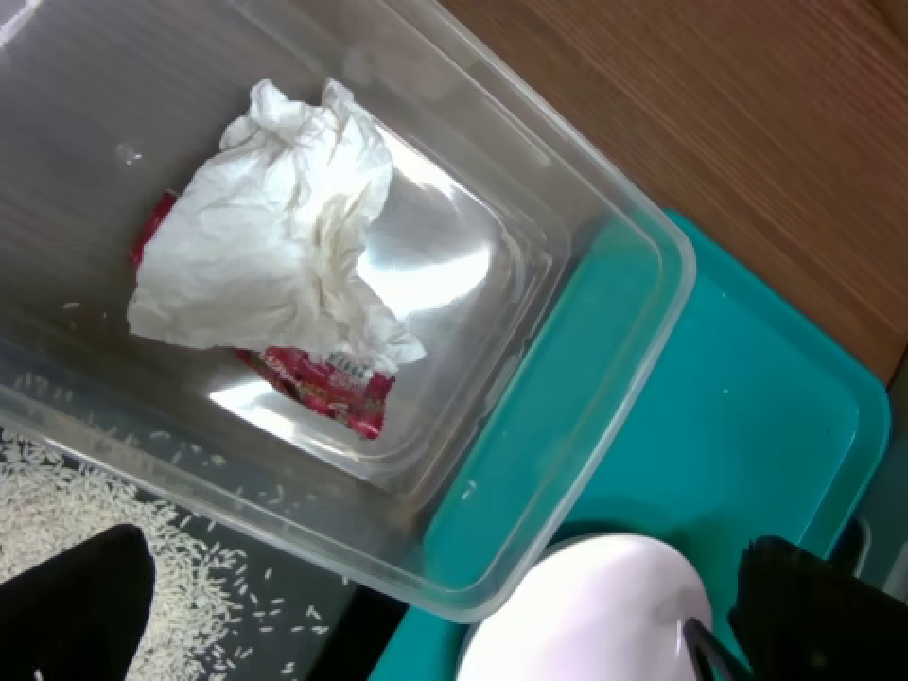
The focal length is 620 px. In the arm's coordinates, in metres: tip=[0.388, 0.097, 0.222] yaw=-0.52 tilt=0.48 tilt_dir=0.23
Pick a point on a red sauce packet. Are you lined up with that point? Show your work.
Red sauce packet: pixel (343, 390)
Where the gripper would land: (297, 364)
Offset right in the image ≈ 0.020 m
Offset up in the image ≈ -0.014 m
Image right, in the arm's axes = (cos(yaw), sin(yaw)) = (cos(-0.52), sin(-0.52)) = (0.868, -0.497)
Image up, in the arm's axes = (-sin(yaw), cos(yaw)) = (0.497, 0.868)
Move = offset right × image right + offset up × image up = 0.020 × (0.868, -0.497) + (-0.014) × (0.497, 0.868) = (0.010, -0.022) m
Target = tip + move = (0.388, 0.097) + (0.010, -0.022) = (0.398, 0.075) m
Length of the move = √(0.010² + (-0.022)²) = 0.024 m
Lined up (within 0.02 m)? 0.024 ≥ 0.02, so no
